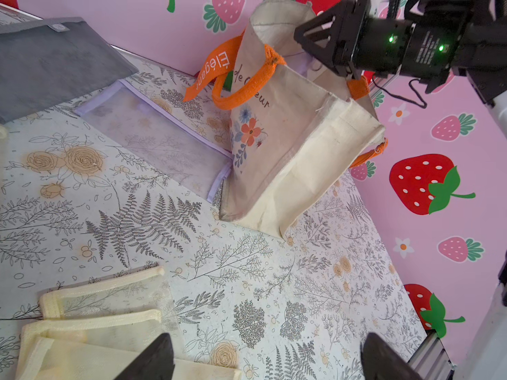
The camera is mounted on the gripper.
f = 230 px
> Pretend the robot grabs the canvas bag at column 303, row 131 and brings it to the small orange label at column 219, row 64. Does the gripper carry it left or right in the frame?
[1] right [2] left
2
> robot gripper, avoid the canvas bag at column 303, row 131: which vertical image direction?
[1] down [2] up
1
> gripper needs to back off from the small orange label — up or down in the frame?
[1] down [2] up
1
